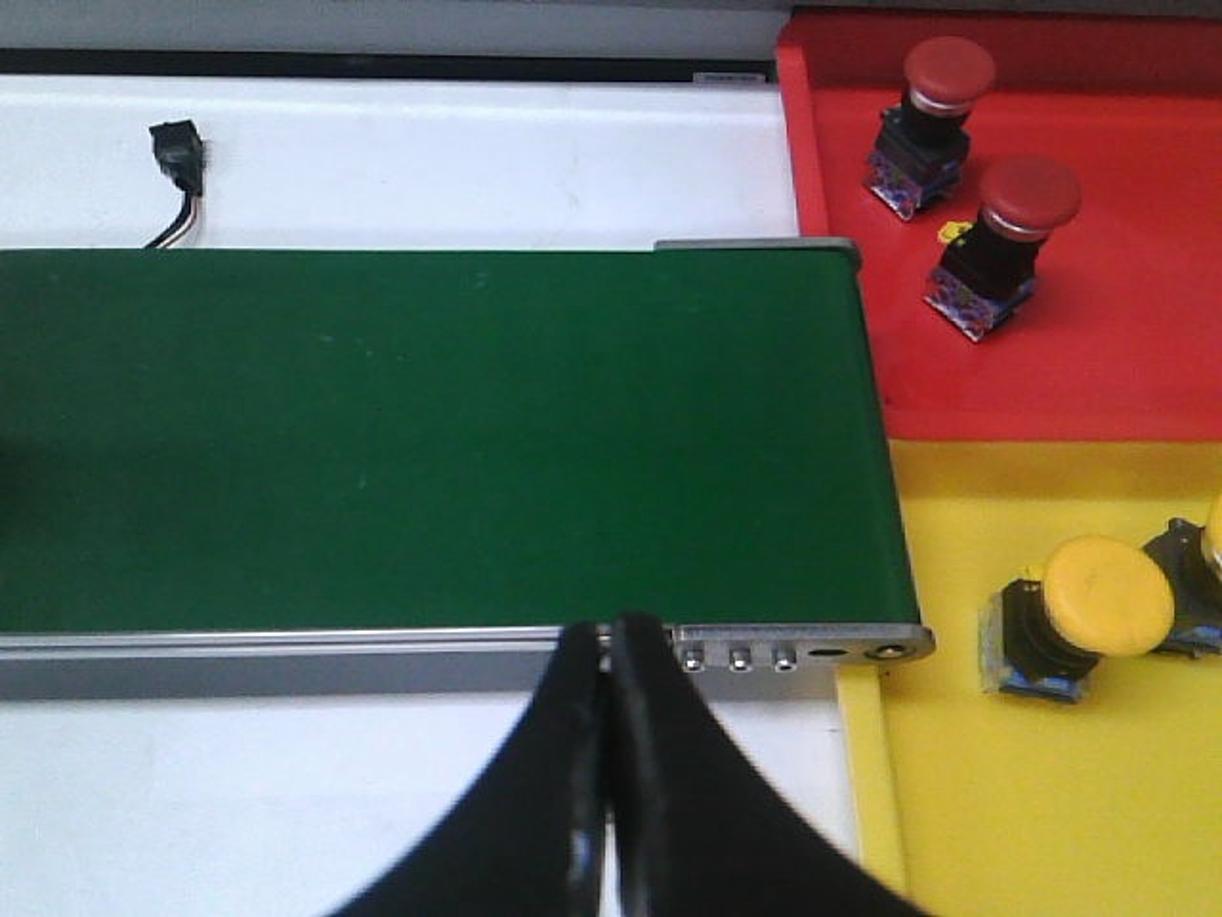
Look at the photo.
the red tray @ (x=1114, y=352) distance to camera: 41.7 cm
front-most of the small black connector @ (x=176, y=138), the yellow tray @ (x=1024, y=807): the yellow tray
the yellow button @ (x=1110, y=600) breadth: 3.6 cm
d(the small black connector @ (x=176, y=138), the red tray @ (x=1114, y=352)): 44.7 cm
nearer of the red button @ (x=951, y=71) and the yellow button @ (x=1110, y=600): the yellow button
